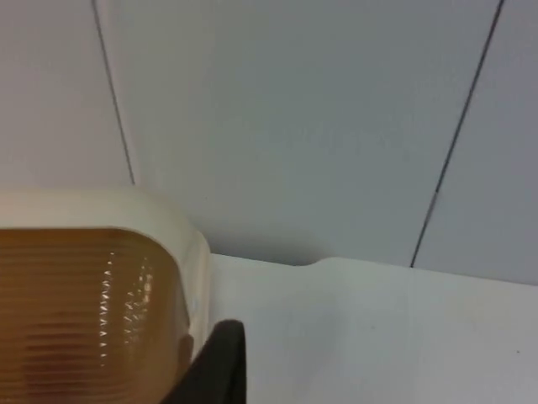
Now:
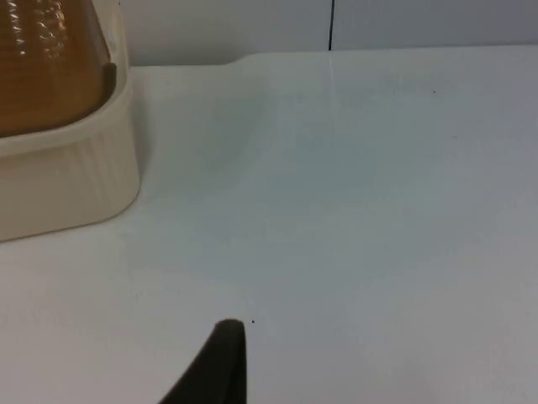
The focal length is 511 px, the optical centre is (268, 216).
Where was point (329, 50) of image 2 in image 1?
[412, 267]
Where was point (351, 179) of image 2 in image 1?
out of view
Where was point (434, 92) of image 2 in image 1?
[517, 352]
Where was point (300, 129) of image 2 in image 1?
[369, 377]
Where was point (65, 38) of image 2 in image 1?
[153, 324]
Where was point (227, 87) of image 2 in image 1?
[302, 298]
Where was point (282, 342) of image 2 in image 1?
out of view
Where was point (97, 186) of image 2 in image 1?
out of view
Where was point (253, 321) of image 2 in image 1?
out of view
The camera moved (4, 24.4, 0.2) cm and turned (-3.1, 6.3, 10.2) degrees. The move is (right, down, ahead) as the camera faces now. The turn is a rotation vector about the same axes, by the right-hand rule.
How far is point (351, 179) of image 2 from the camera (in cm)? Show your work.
Same point in image 1: out of view, so can't triangulate
Depth by eye ≈ 55.7 cm
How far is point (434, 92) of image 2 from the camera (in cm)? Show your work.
Same point in image 1: (517, 352)
Lens distortion: small
With the camera's turn undone = (517, 352) rotated by (3.1, -6.3, -10.2) degrees = (465, 279)
Shift in y = 279 − 92 = 187 px
Pixels from centre = 279 − 216 = 63 px
Depth = (focal length × move down − pixels from centre × move ahead) ÷ shift = (511 × 24.4 − 63 × 0.2) ÷ 187 = (12468.4 − 12.6) ÷ 187 = 12455.8 ÷ 187 = 66.6 cm
